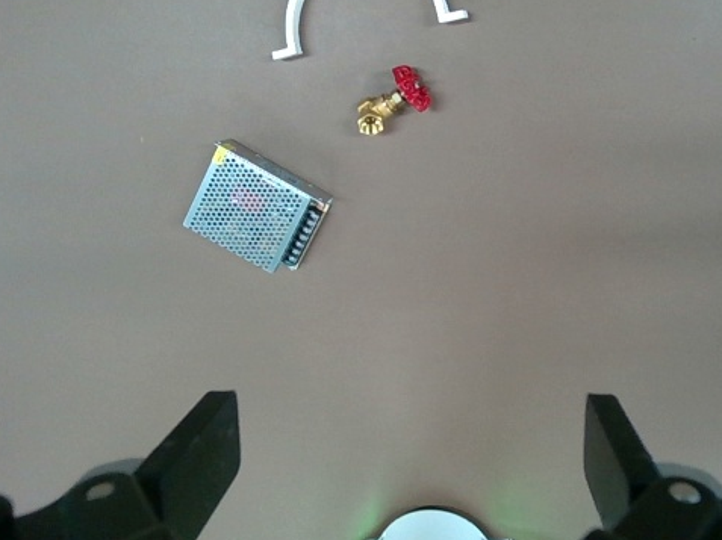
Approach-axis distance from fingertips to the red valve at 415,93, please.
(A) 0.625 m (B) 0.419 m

(B) 0.419 m

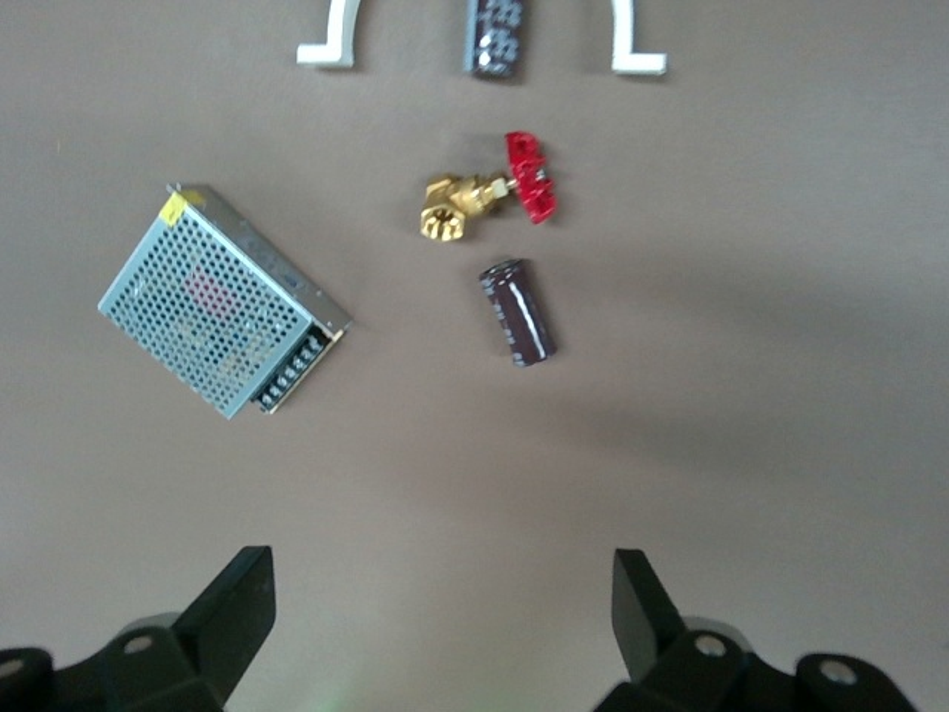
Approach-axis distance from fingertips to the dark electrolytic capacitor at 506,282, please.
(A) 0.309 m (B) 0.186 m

(B) 0.186 m

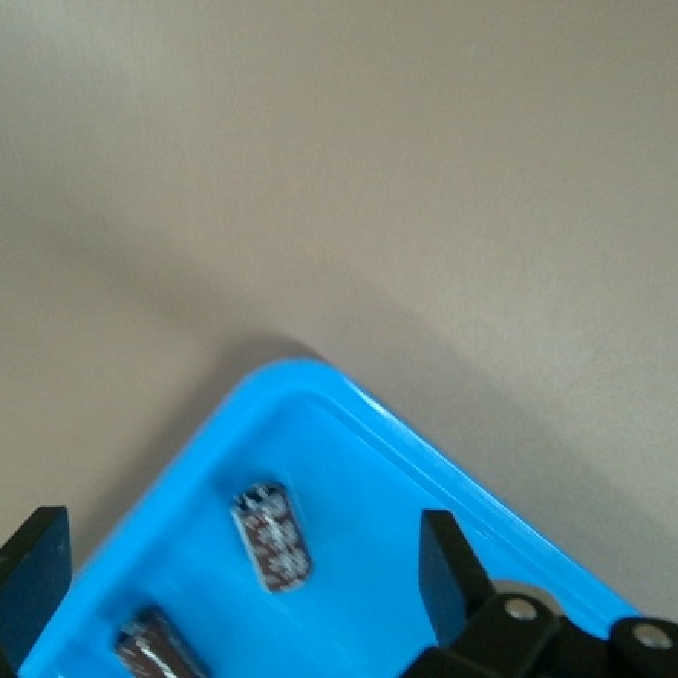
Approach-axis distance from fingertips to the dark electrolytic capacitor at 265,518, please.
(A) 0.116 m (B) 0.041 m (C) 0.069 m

(A) 0.116 m

